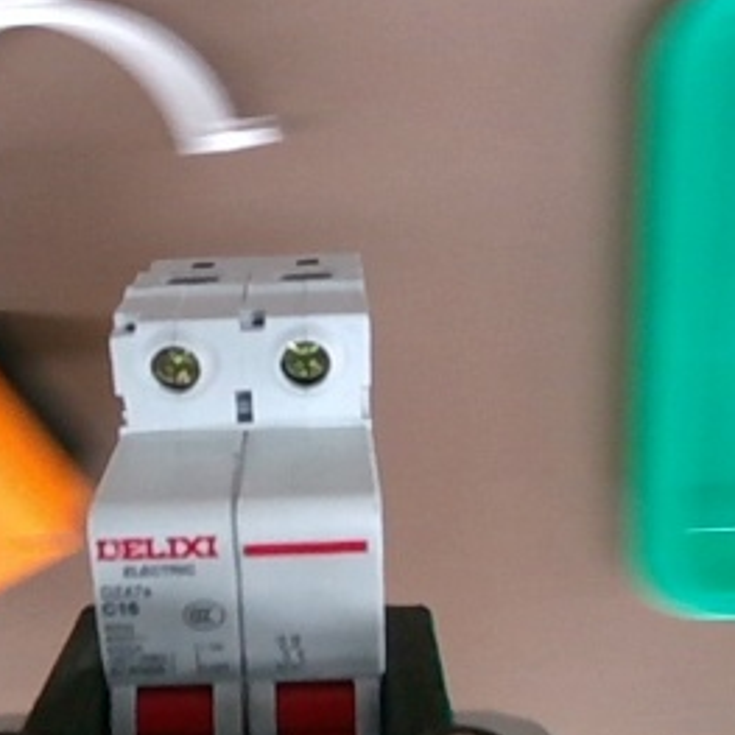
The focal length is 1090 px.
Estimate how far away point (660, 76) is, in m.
0.361
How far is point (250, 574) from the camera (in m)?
0.136
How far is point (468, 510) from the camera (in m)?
0.454
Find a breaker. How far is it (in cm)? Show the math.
Pixel: (236, 521)
Edge pixels: (90, 554), (381, 545)
Size in the image = sqrt((381 - 90)^2 + (554 - 545)^2) = 291 px
Physical size ≈ 3.6 cm
Distance from the camera = focal length * physical size / size in the image = 1090 * 3.6 / 291 = 13.5 cm
